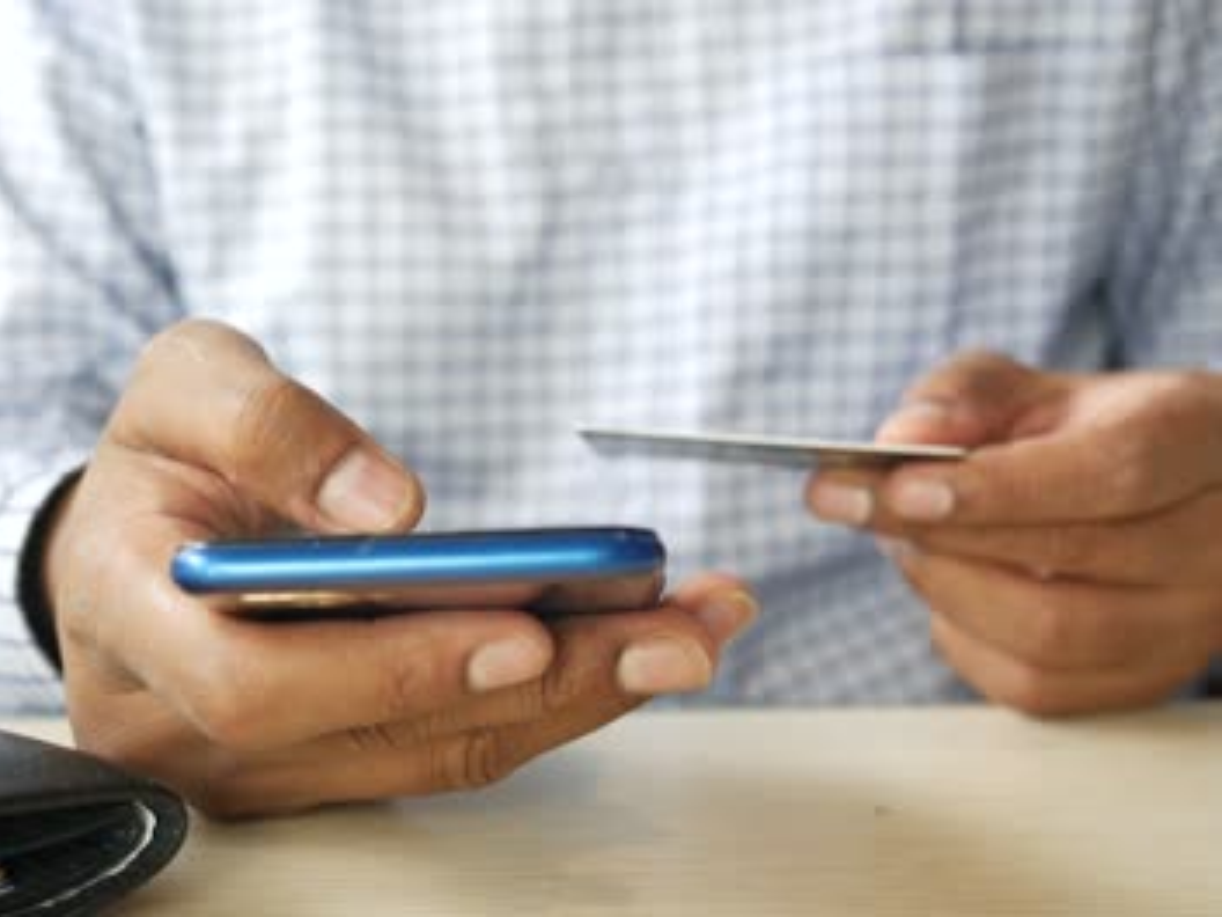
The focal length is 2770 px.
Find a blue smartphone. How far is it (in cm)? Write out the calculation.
Position in the image: (428, 571)
Opposite edges: (175, 578), (661, 567)
Span in the image = √((661 − 175)² + (578 − 567)²) = 486 px
Real span ≈ 6.6 cm
Depth = focal length × real span / span in the image = 2770 × 6.6 / 486 = 37.6 cm
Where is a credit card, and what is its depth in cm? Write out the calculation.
Position in the image: (762, 449)
Opposite edges: (581, 435), (963, 456)
Span in the image = √((963 − 581)² + (456 − 435)²) = 383 px
Real span ≈ 6.6 cm
Depth = focal length × real span / span in the image = 2770 × 6.6 / 383 = 47.7 cm
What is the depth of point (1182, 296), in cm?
64.7
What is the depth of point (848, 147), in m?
0.623
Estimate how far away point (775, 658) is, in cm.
63.4
